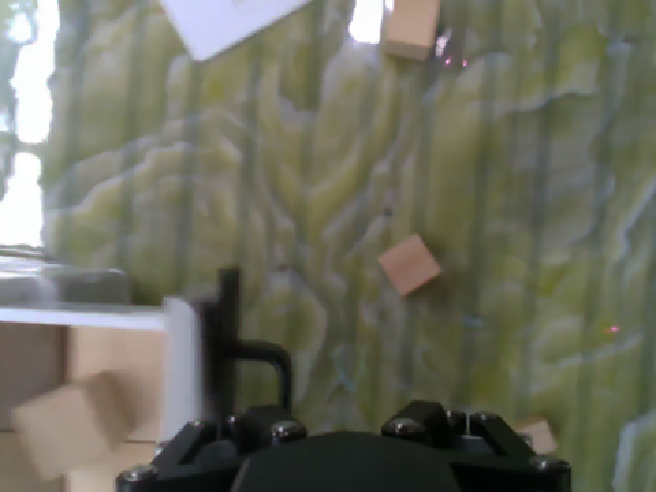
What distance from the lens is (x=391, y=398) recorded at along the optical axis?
0.42 meters

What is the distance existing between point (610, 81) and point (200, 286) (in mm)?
307

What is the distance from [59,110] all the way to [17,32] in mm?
60

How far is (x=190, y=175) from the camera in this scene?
0.42 m

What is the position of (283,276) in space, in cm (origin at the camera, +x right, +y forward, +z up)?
(-3.0, 41.9, -2.1)

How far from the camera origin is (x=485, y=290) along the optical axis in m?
0.41

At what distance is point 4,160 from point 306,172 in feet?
0.67

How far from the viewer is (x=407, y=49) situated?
1.287ft

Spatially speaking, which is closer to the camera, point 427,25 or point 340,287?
point 427,25

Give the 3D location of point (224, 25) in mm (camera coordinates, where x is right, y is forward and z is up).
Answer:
(-69, 418, 148)

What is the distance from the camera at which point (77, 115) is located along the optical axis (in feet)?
1.40

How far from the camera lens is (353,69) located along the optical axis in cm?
41.4

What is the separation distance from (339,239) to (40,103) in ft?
0.73

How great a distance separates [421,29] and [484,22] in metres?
0.06

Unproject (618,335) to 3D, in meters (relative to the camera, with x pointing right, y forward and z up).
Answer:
(0.194, 0.406, -0.060)

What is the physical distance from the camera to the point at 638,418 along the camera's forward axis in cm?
40.5

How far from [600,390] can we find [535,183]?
14.5 cm

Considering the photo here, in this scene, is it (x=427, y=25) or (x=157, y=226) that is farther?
(x=157, y=226)

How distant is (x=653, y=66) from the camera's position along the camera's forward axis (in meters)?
0.40

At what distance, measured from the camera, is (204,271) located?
1.386 feet
